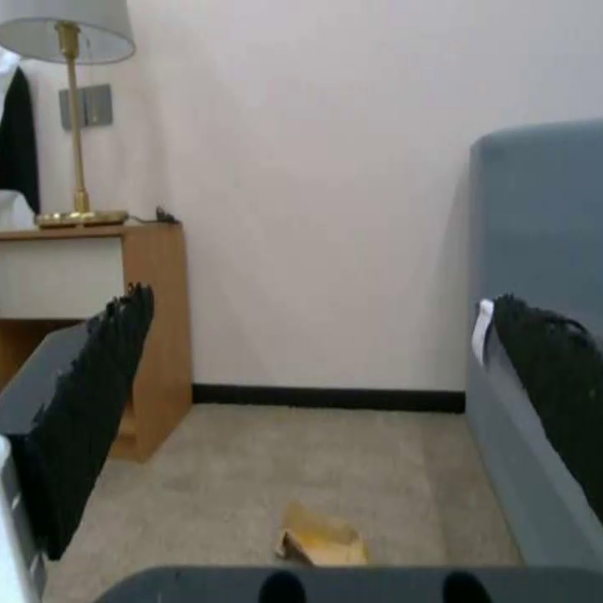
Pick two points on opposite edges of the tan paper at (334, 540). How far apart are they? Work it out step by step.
Physical size ~ 14.6 cm
Endpoints: (282, 528), (366, 548)
Size in pixels = sqrt((366 - 282)**2 + (548 - 528)**2) = 86 px
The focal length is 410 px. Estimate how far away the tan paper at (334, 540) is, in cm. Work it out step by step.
Depth = focal length * physical size / size in pixels = 410 * 14.6 / 86 = 69.6 cm
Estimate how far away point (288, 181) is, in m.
1.185
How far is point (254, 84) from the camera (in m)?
1.170
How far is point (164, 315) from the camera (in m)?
1.123
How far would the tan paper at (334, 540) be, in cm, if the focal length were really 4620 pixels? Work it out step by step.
Depth = focal length * physical size / size in pixels = 4620 * 14.6 / 86 = 784.3 cm
